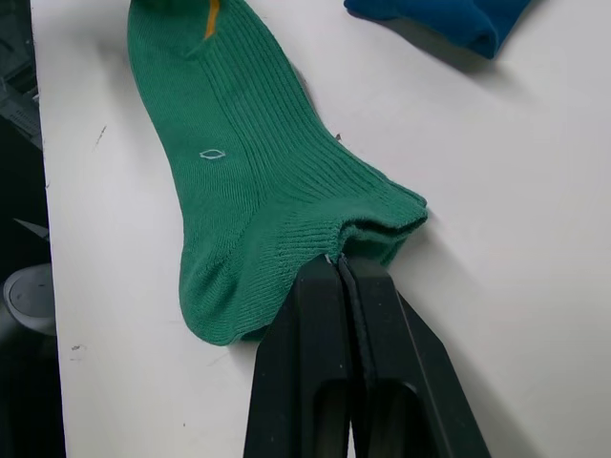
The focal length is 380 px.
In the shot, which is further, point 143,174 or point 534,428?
point 143,174

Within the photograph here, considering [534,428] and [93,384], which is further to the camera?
[93,384]

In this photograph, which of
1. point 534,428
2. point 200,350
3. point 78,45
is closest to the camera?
point 534,428

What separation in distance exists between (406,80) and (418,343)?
6.05 inches

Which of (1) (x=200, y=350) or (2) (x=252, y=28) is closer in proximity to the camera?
(1) (x=200, y=350)

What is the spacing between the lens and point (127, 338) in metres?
0.166

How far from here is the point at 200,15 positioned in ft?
0.677

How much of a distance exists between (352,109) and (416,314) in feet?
0.452

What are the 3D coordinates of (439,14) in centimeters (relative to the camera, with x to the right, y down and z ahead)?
(5.9, -9.4, 16.0)

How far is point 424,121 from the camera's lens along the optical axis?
0.170 meters

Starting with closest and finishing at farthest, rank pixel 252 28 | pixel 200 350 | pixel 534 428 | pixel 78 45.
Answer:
pixel 534 428, pixel 200 350, pixel 252 28, pixel 78 45

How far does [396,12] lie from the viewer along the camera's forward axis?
190 mm

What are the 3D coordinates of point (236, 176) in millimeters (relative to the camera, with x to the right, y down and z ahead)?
(-31, -24, 171)

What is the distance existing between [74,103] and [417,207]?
0.240 meters

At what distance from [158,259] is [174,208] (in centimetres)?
2.7

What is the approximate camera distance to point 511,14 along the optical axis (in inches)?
6.62

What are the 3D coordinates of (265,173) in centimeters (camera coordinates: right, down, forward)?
(-1.7, -2.5, 16.7)

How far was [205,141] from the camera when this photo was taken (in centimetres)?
18.6

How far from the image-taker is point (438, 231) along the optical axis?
0.480 feet

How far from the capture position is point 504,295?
13.3 centimetres

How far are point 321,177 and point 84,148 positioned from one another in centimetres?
16.5

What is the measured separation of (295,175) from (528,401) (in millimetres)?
117

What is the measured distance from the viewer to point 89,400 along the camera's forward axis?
15.9cm
